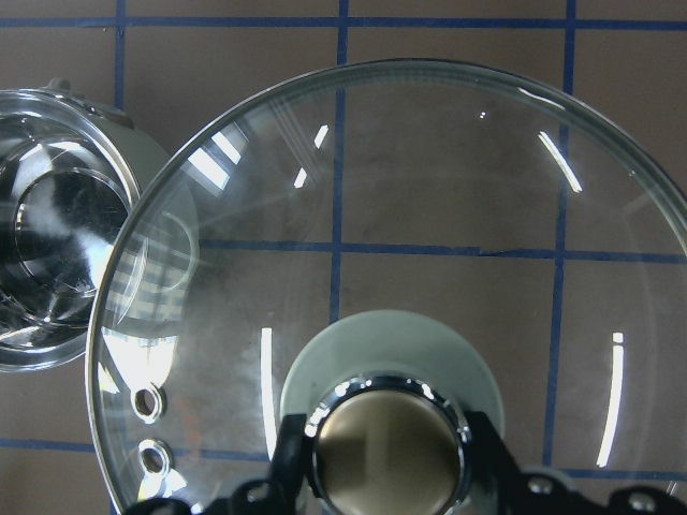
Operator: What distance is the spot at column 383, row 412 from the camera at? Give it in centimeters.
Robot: 13.3 cm
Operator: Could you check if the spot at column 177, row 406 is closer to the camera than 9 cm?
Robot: Nope
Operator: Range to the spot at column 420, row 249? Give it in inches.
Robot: 20.7 in
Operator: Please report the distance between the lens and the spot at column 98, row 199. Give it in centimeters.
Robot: 50.5 cm
